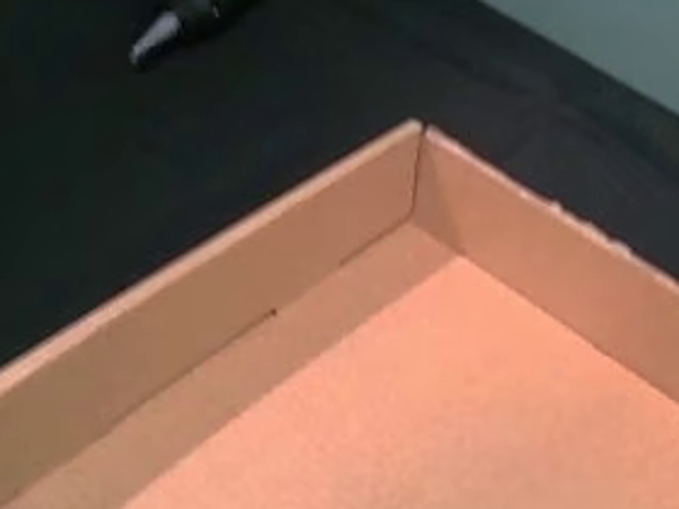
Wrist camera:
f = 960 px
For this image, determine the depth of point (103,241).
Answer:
32.5 cm.
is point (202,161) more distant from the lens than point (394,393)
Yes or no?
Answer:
Yes.
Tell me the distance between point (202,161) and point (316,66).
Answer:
7.6 cm.
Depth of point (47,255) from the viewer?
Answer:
31.9 cm.
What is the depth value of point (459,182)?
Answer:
31.3 cm.
